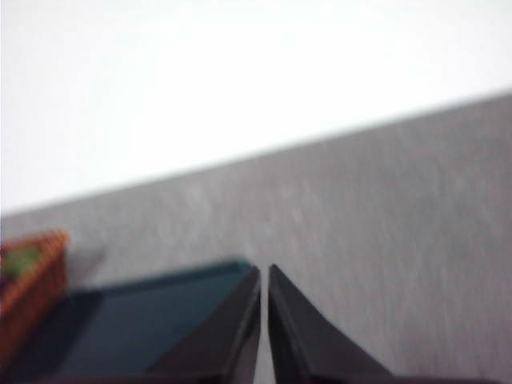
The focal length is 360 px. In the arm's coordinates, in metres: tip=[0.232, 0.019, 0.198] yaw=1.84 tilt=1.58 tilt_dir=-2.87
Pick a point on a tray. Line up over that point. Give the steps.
Tray: at (145, 321)
Going straight down, the gripper lands: below the picture
Error right in the picture ≈ -0.180 m
Error up in the picture ≈ 0.205 m
Picture right, in the arm's axes = (cos(yaw), sin(yaw)) = (cos(1.84), sin(1.84)) = (-0.266, 0.964)
Picture up, in the arm's axes = (-sin(yaw), cos(yaw)) = (-0.964, -0.266)
Move = error right * picture right + error up * picture up = -0.180 * (-0.266, 0.964) + 0.205 * (-0.964, -0.266) = (-0.150, -0.228) m
Goal = tip + move = (0.232, 0.019) + (-0.150, -0.228) = (0.082, -0.209) m
Distance to move = sqrt((-0.150)^2 + (-0.228)^2) = 0.273 m
Already lined up (within 0.02 m)? 0.273 >= 0.02, so no
